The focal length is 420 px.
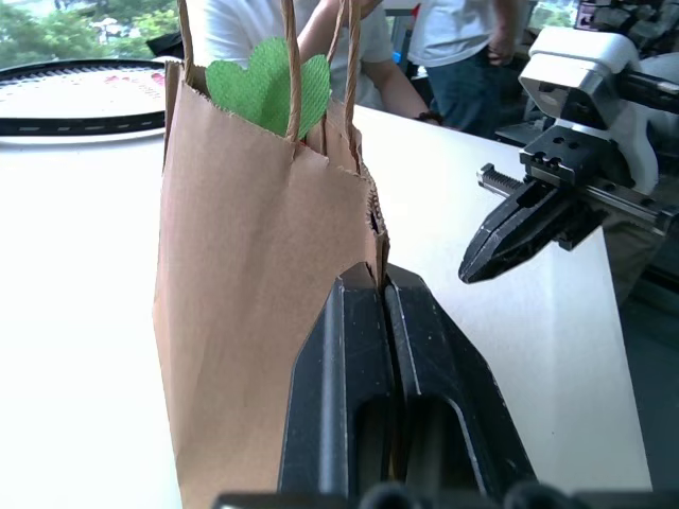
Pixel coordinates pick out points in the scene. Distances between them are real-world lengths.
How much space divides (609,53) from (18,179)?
43.2 centimetres

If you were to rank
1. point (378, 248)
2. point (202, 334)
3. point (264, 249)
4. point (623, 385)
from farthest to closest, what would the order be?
point (623, 385)
point (202, 334)
point (264, 249)
point (378, 248)

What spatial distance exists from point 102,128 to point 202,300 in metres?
0.384

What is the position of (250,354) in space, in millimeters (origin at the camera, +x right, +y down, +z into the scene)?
(-26, 30, 126)

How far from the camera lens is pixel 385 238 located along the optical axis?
0.093 m

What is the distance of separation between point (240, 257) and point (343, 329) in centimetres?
6.6

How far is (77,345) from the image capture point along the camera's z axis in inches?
9.30

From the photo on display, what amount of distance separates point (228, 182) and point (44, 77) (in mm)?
553

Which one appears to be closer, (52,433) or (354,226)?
(354,226)

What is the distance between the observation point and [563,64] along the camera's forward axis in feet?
0.641

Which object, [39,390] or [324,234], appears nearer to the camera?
[324,234]

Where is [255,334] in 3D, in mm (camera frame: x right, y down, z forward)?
(-25, 23, 124)

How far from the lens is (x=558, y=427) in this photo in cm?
23.3

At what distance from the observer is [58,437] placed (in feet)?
0.640

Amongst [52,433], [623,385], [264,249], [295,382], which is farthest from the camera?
[623,385]

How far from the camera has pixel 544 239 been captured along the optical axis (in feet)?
0.719

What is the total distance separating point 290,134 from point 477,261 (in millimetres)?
123

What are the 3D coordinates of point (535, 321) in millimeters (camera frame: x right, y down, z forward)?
(141, 47, 300)

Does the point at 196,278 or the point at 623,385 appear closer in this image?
the point at 196,278

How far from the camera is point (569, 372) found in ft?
0.871

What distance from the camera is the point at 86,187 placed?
0.364m

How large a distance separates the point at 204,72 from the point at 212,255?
77 millimetres

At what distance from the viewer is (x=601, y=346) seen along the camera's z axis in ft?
0.943
